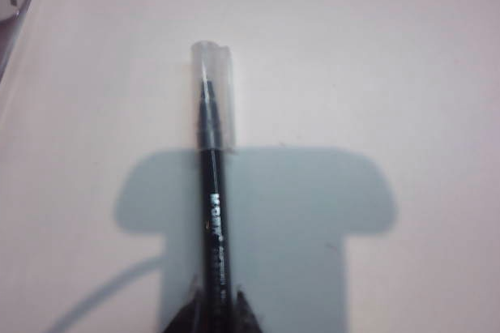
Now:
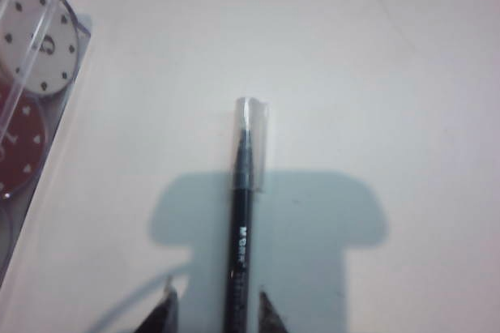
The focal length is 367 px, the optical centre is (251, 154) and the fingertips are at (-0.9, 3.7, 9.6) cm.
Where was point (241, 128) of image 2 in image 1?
[200, 79]
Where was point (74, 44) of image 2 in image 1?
out of view
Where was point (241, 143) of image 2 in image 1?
[202, 97]
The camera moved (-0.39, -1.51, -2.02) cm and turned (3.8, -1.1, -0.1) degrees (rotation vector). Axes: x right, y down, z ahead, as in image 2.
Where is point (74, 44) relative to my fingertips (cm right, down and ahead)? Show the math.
Match in image 1: out of view, so can't triangulate
Estimated depth ~ 15.8 cm
Right of the camera = (x - centre x) * depth / focal length = (74 - 251) * 15.8 / 367 = -7.6 cm
Down from the camera = (y - centre y) * depth / focal length = (44 - 154) * 15.8 / 367 = -4.7 cm
Offset = (right, down, depth) - fingertips = (-7.6, -4.7, 15.8) - (-0.9, 3.7, 9.6) = (-6.7, -8.4, 6.2) cm
If I closed now, would that point be between the fingertips? no
